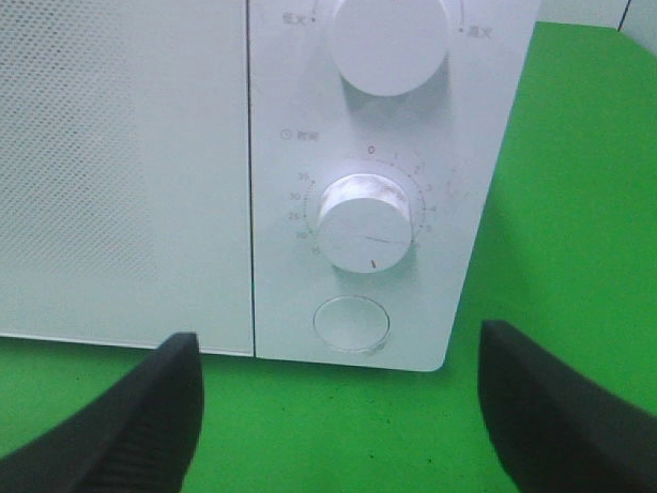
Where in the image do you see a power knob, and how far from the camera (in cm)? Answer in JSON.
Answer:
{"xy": [393, 34], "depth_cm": 15.8}

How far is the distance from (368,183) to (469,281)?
0.583 feet

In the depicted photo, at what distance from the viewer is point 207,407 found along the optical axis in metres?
0.262

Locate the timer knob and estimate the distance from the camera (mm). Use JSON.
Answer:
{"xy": [364, 231], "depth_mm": 201}

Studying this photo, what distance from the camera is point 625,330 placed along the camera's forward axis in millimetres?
321

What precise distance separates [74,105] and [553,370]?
18.2 centimetres

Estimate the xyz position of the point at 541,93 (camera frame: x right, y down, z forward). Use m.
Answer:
(0.256, -0.184, 0.636)

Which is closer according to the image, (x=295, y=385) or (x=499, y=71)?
(x=499, y=71)

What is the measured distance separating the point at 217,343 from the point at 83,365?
73 millimetres

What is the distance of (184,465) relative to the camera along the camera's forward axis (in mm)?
109

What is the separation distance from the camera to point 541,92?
640 millimetres

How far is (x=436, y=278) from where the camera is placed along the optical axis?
0.765 feet

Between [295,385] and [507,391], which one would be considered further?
[295,385]

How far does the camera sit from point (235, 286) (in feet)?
0.792

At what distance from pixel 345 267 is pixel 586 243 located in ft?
0.840

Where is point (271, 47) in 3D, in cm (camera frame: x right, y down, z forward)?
(-1.9, -6.7, 17.8)

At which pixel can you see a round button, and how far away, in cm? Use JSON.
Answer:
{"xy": [353, 323], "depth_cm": 25.0}

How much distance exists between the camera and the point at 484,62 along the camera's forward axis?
0.581 feet

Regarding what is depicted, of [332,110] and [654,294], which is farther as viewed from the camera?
[654,294]

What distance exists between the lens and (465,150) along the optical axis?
0.643 ft
